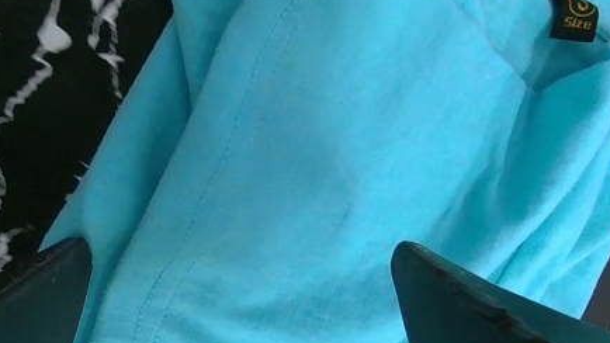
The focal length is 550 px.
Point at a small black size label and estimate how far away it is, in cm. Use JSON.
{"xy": [575, 14], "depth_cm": 19.3}
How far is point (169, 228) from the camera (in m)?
0.153
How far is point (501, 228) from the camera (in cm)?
19.0
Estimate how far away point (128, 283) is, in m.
0.153
